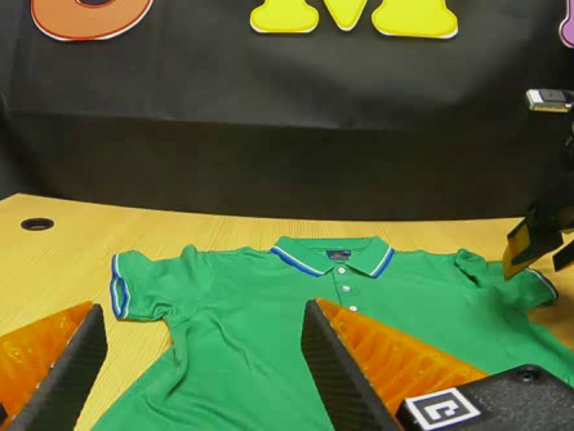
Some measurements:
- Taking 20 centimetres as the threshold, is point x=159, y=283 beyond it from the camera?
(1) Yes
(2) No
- (1) Yes
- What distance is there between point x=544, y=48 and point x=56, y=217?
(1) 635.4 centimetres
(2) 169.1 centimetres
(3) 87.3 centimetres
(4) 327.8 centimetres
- (3) 87.3 centimetres
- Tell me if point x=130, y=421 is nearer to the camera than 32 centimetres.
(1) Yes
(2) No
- (1) Yes
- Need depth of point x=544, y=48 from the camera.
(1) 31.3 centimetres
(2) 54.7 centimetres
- (2) 54.7 centimetres
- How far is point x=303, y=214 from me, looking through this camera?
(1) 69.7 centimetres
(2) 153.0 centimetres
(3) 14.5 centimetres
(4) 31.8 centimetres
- (1) 69.7 centimetres
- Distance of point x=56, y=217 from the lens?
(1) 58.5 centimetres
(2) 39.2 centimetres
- (1) 58.5 centimetres
